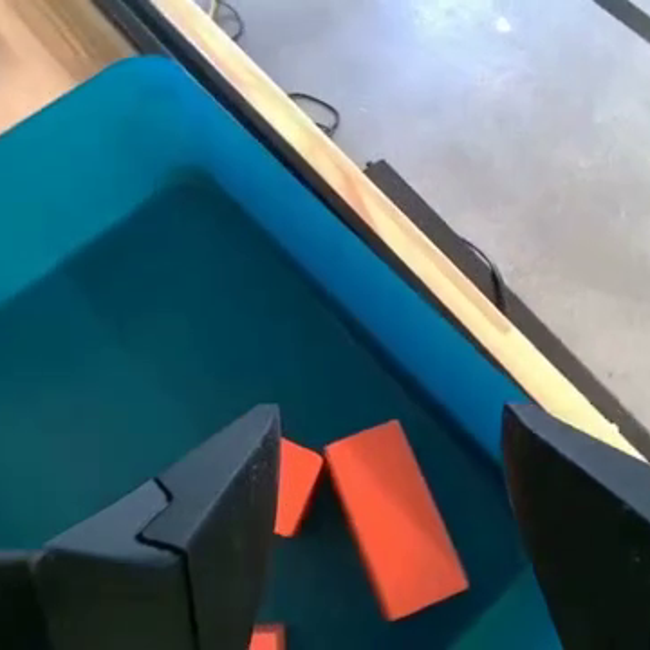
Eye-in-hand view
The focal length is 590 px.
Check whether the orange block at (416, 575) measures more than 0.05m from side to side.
No
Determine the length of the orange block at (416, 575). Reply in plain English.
In the real world, the longest dimension of the orange block at (416, 575) is about 0.061m.
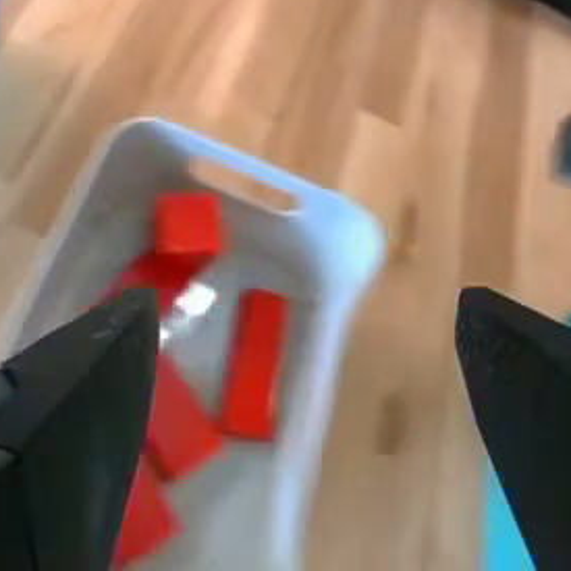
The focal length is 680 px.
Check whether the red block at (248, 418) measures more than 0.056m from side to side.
No
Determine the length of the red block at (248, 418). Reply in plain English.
In the real world, the longest dimension of the red block at (248, 418) is about 0.073m.
